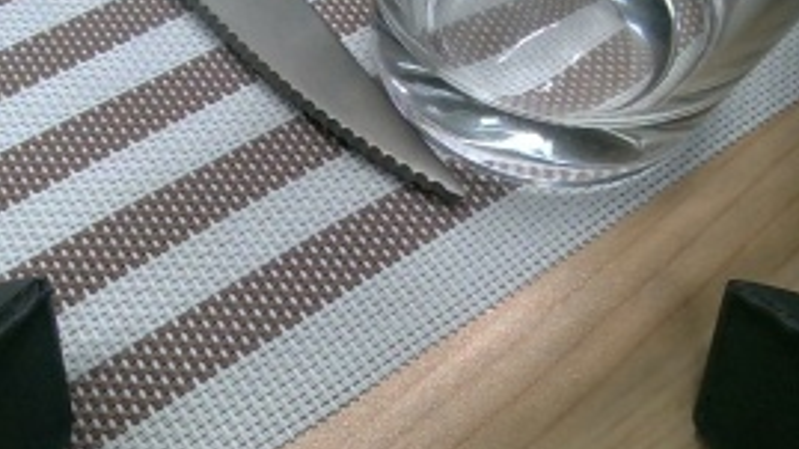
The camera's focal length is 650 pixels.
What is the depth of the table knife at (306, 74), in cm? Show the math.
Real size ≈ 1.5 cm
Edges: (285, 96), (340, 41)
Size in the image = sqrt((340 - 285)^2 + (96 - 41)^2) = 78 px
Depth = focal length * real size / size in the image = 650 * 1.5 / 78 = 12.5 cm
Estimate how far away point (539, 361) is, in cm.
9.9
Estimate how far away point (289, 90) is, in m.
0.12
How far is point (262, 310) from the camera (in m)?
0.10
